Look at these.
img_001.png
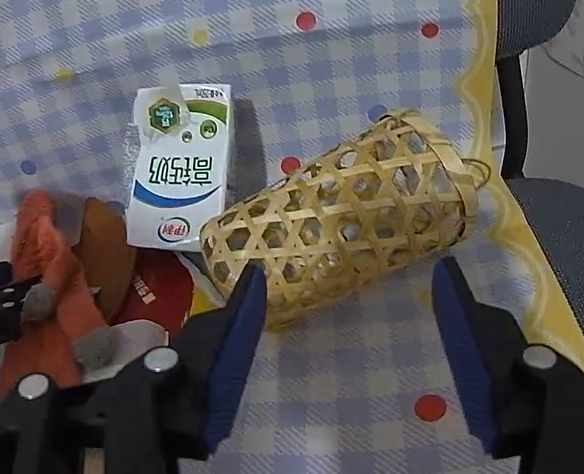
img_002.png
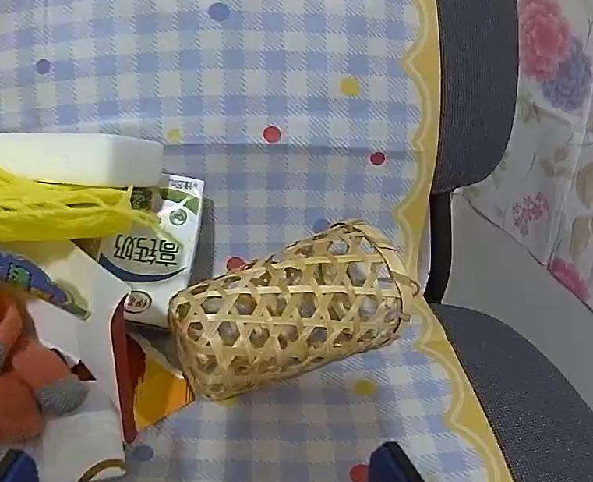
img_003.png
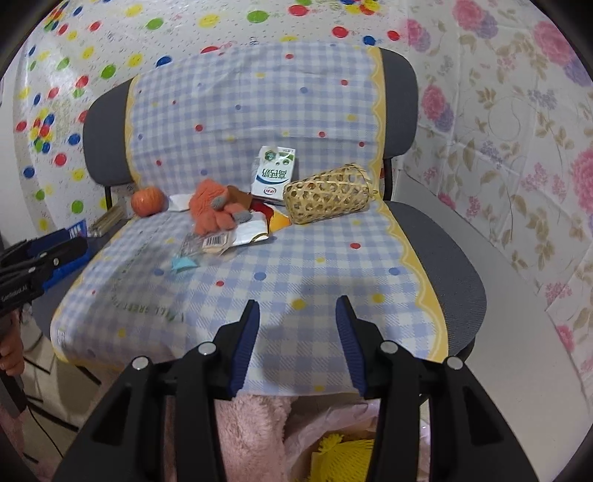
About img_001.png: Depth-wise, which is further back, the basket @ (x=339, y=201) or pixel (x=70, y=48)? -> pixel (x=70, y=48)
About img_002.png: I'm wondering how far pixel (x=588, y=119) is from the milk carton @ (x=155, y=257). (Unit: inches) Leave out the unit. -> 18.9
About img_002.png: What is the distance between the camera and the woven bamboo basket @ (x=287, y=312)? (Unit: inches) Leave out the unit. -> 10.3
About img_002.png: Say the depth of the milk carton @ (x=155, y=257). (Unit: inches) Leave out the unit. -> 12.2
